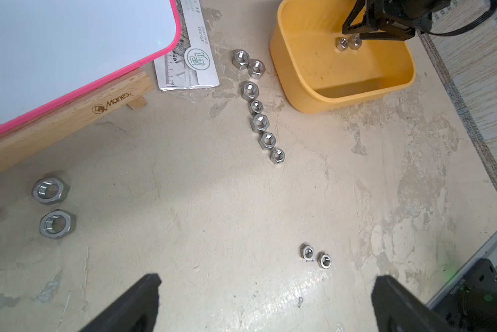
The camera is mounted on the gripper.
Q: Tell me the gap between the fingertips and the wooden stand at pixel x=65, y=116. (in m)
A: approximately 0.219 metres
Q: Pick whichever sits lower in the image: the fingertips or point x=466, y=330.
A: point x=466, y=330
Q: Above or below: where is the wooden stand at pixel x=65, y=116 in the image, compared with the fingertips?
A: above
